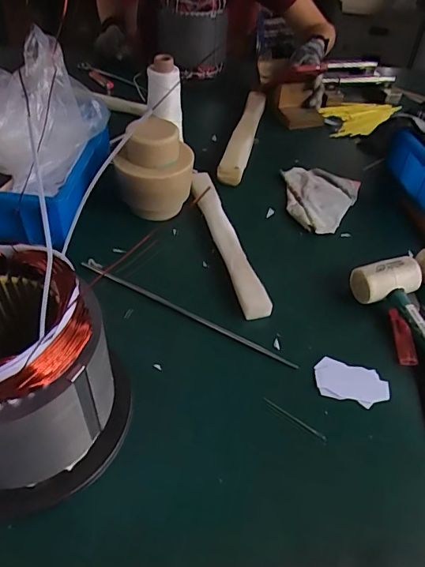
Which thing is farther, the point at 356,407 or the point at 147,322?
the point at 147,322

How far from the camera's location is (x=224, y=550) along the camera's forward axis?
37.2 centimetres

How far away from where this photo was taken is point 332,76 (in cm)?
103.1

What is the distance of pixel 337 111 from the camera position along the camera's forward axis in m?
0.965

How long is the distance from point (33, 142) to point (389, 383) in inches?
20.31

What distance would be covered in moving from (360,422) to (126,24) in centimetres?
127.3

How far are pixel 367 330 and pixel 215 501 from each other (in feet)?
0.902

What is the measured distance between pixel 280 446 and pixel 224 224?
1.051 ft

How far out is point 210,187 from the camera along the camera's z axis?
2.328 ft

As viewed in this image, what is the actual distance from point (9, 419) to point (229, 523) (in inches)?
8.26

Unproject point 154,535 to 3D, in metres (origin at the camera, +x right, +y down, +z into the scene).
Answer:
(-0.049, 0.212, 0.376)

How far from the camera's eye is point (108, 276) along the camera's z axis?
58.1 cm

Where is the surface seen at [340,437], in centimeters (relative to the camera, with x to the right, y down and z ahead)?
(12.8, 15.5, 44.8)

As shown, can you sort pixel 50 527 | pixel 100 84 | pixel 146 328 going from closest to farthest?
pixel 50 527, pixel 146 328, pixel 100 84

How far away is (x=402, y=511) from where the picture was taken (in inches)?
16.00

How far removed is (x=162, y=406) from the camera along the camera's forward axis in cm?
46.2

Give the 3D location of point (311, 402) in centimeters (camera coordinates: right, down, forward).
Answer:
(10.4, 12.5, 47.0)

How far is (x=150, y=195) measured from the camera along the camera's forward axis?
62.9 centimetres

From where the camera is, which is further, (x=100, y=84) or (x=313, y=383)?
(x=100, y=84)

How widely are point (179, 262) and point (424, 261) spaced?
1.068 ft

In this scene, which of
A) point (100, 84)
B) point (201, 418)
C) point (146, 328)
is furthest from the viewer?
point (100, 84)

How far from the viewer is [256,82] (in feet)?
3.438

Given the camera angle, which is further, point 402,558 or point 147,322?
point 147,322
